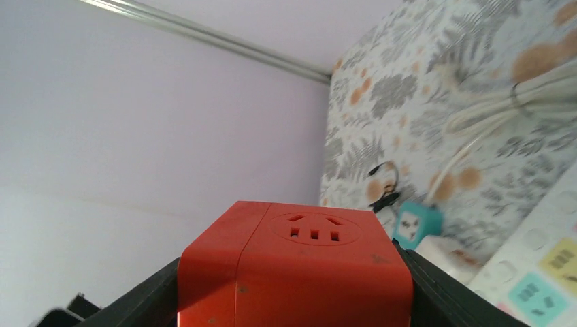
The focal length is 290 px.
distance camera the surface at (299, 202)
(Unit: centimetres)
76 centimetres.
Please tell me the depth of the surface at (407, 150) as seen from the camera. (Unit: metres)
0.48 metres.
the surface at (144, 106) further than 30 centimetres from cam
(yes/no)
Yes.
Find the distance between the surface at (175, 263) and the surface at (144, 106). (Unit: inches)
26 inches.
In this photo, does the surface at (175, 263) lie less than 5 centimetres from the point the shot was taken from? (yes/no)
No.
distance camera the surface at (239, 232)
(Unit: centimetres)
9 centimetres.
